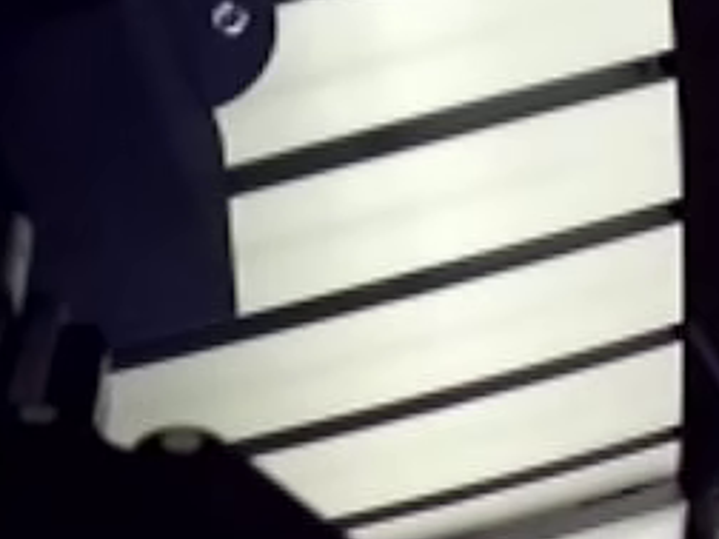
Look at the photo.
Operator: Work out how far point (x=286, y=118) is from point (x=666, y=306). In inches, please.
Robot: 5.6 inches
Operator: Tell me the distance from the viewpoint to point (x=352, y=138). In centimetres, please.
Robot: 29.0 centimetres
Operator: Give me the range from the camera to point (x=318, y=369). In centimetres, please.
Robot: 33.4 centimetres
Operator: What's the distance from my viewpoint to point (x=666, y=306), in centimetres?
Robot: 34.0 centimetres
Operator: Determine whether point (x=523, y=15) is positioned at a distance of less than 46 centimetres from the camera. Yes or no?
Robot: yes
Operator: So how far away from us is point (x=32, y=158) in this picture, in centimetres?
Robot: 19.5 centimetres
